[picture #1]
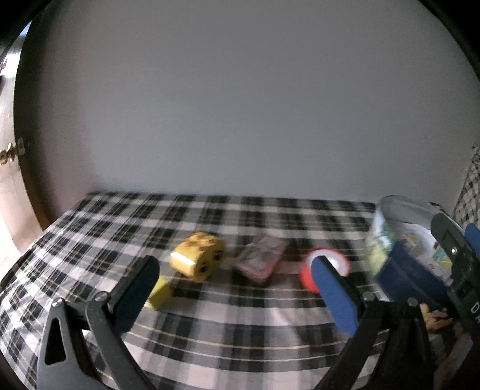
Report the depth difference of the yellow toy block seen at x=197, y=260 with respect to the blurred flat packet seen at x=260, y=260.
-3 centimetres

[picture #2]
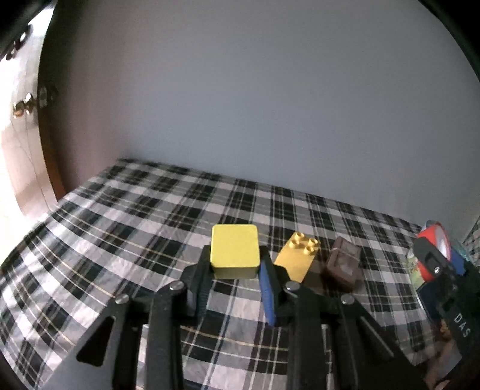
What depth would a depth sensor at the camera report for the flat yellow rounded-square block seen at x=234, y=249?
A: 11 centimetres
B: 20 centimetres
A: 11 centimetres

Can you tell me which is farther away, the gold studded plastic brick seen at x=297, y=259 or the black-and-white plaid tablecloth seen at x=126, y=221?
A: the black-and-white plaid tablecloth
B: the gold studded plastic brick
A: the black-and-white plaid tablecloth

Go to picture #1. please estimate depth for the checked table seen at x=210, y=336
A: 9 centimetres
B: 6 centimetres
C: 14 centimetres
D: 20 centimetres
C: 14 centimetres

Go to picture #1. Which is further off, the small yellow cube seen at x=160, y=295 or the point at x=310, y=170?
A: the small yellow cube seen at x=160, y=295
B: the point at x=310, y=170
B: the point at x=310, y=170

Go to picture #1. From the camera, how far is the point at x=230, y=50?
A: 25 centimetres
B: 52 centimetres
A: 25 centimetres

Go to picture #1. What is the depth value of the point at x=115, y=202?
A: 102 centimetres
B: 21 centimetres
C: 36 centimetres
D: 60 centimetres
C: 36 centimetres

